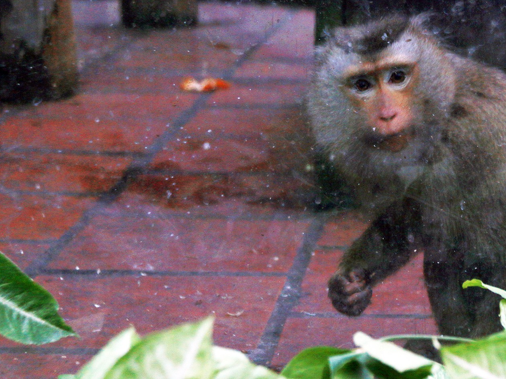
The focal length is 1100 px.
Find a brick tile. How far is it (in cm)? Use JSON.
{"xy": [182, 246], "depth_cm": 150.1}
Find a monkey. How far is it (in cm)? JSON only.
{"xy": [452, 174], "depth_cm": 142.7}
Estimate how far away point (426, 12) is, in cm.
129.9
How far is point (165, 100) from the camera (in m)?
1.410
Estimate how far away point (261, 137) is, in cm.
140.2
